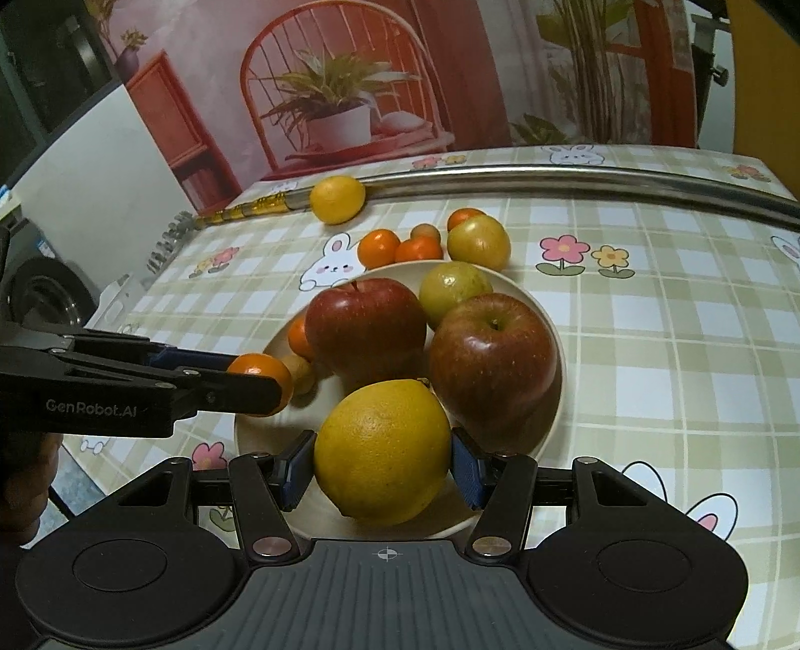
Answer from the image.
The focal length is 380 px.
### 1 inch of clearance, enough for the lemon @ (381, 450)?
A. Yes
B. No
B.

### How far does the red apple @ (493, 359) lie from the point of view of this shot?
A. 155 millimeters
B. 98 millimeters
A.

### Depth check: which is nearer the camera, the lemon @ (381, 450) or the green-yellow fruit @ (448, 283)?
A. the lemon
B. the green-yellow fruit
A.

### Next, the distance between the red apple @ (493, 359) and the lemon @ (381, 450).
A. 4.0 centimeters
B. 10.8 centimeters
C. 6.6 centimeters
C.

